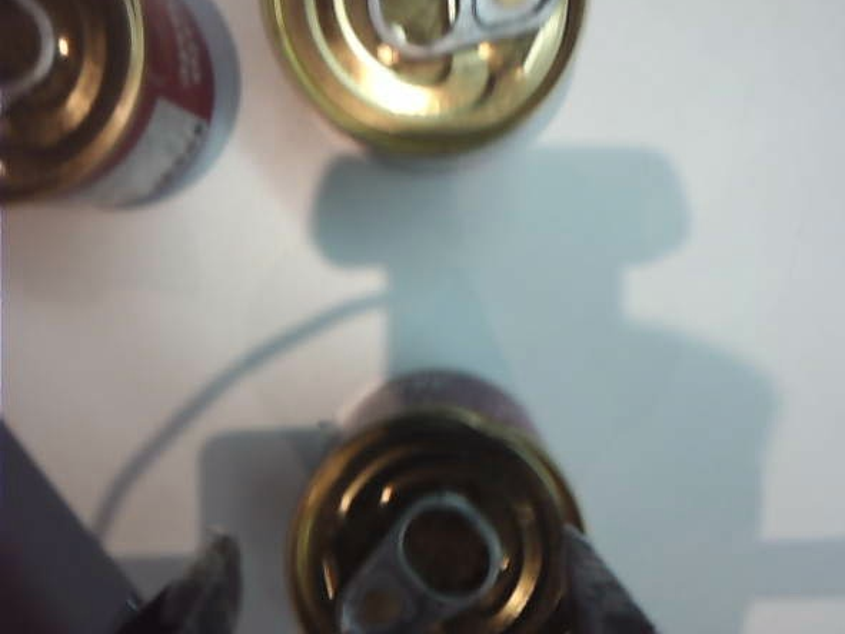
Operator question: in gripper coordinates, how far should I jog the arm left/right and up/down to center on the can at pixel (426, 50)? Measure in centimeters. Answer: 0.1 centimeters to the right, 5.9 centimeters up
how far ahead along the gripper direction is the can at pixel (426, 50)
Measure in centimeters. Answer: approximately 5.1 centimeters
